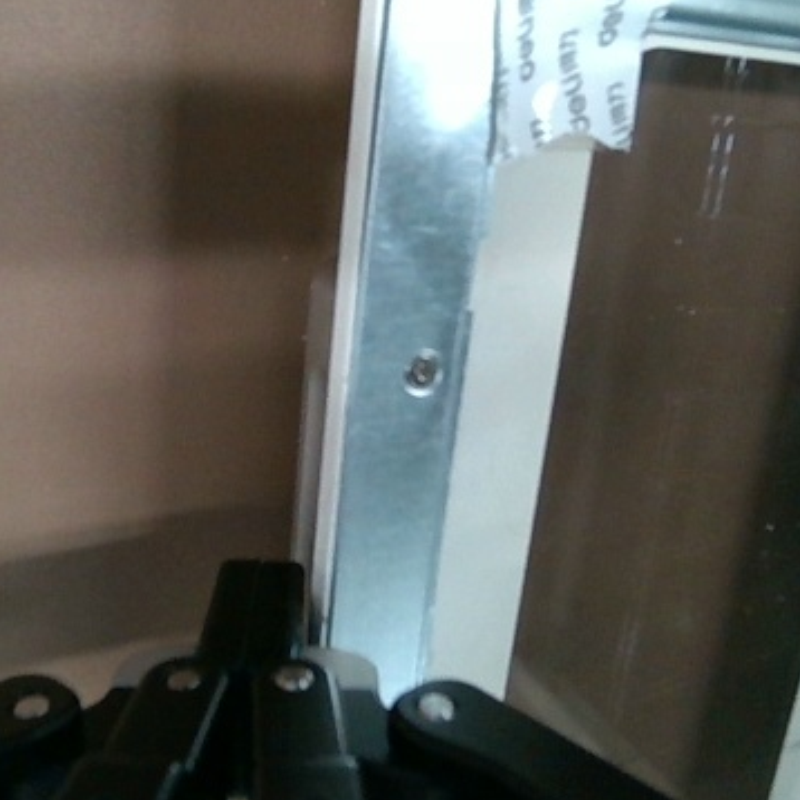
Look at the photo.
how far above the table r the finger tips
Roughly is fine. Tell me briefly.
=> The fingertips are 3 cm off the table.
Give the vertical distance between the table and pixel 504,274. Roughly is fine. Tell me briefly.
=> Pixel 504,274 is 4 cm above the table.
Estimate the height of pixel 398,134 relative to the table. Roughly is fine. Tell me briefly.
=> Measured up from the table, pixel 398,134 is at 5 cm.
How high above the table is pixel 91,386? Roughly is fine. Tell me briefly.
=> Pixel 91,386 is 0 cm above the table.
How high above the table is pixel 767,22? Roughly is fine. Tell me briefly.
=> Measured up from the table, pixel 767,22 is at 5 cm.
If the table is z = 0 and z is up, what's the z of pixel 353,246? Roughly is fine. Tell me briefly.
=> Relative to the table, the height of pixel 353,246 is 4 cm.
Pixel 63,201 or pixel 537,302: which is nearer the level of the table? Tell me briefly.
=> The one that's lower is pixel 63,201.
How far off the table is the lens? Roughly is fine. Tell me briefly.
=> The lens's height over the table is 15 cm.
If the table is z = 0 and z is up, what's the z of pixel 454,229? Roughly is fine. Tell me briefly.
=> Pixel 454,229 is 5 cm above the table.
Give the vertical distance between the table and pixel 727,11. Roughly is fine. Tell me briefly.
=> Measured up from the table, pixel 727,11 is at 5 cm.
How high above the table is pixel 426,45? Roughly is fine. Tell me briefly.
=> Relative to the table, the height of pixel 426,45 is 5 cm.
